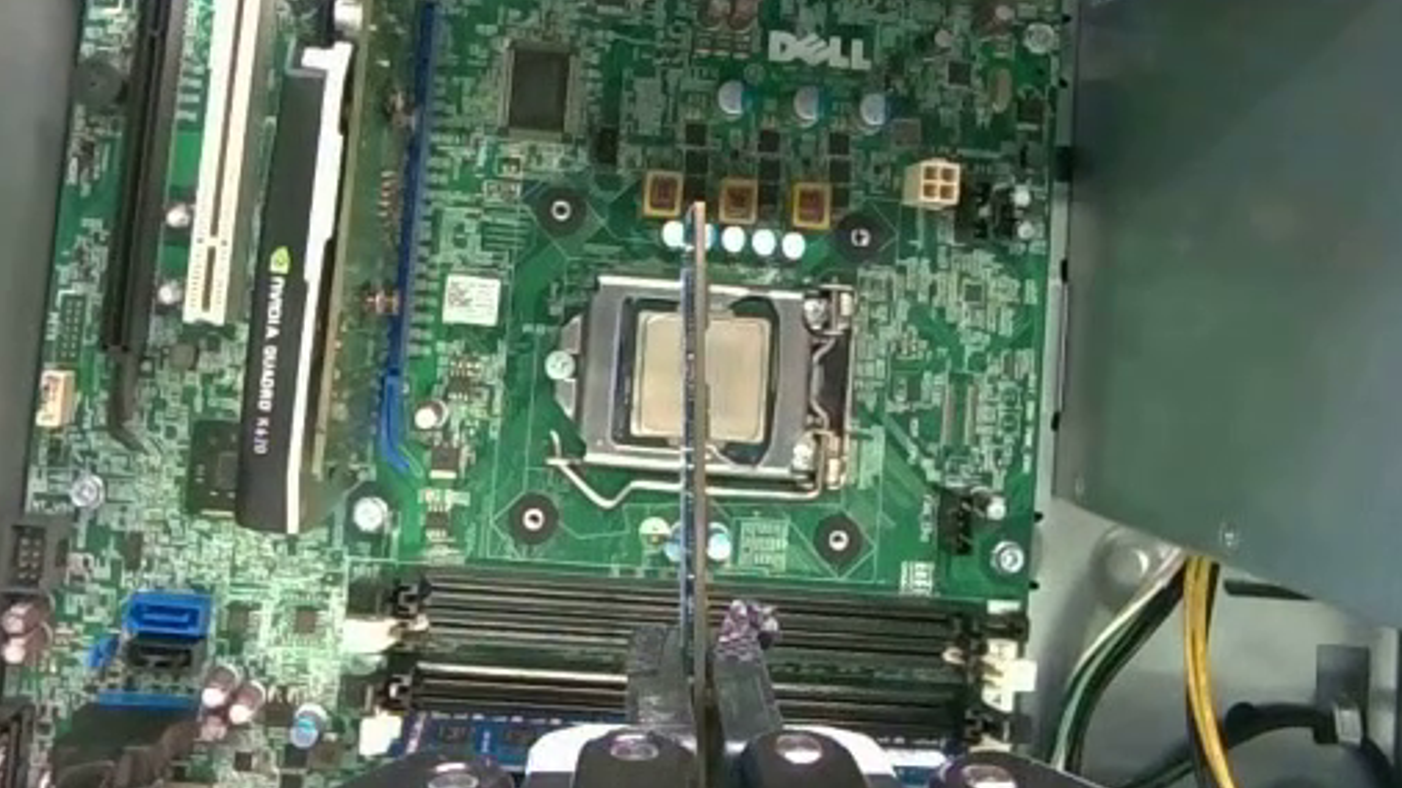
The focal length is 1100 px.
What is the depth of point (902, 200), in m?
0.275
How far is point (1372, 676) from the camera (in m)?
0.287
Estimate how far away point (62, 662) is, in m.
0.252
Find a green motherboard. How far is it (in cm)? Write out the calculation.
Pixel: (548, 92)
Edge pixels: (53, 276), (1042, 359)
Size in pixels = sqrt((1042 - 53)^2 + (359 - 276)^2) = 992 px
Actual size ≈ 24.3 cm
Depth = focal length * actual size / size in pixels = 1100 * 24.3 / 992 = 26.9 cm
